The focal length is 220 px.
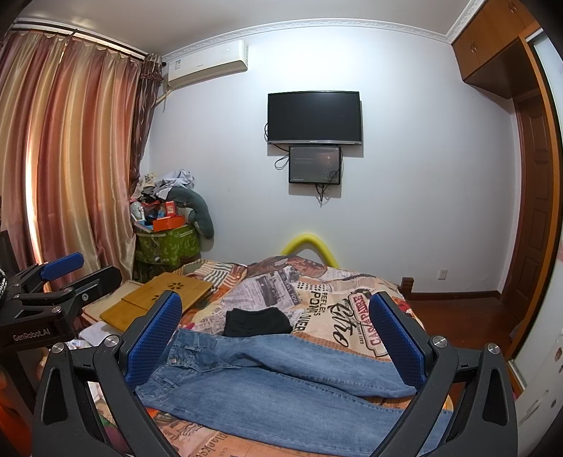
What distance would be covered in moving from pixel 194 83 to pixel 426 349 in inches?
95.69

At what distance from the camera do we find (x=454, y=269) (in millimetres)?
1563

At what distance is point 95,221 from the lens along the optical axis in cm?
132.5

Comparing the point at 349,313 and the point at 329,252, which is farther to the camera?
the point at 329,252

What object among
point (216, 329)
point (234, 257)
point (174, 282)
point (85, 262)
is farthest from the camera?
point (234, 257)

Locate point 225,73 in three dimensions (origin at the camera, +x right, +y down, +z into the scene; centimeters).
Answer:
(-51.0, -144.8, 166.3)

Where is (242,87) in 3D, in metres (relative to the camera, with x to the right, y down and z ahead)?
(-0.335, -1.254, 1.663)

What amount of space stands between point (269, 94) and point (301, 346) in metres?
1.759

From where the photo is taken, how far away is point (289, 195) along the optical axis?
5.850 feet

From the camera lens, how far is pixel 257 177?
5.931ft

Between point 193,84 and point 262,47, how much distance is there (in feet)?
2.532

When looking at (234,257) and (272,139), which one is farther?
(234,257)

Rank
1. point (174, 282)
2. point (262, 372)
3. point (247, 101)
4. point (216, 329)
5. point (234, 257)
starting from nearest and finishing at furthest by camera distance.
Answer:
point (262, 372) → point (216, 329) → point (174, 282) → point (247, 101) → point (234, 257)

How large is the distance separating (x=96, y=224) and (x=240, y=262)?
1.349 m

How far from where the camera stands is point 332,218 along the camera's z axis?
1.742m

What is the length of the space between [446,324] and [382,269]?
755 millimetres

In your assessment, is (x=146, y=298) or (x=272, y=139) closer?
(x=146, y=298)

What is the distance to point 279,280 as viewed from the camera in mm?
971

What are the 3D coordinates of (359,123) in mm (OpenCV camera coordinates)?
(589, -792, 1472)

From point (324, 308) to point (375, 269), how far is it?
1125mm

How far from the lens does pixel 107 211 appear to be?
1.423m

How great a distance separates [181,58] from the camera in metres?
1.548

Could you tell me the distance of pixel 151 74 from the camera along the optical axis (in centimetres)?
158.4
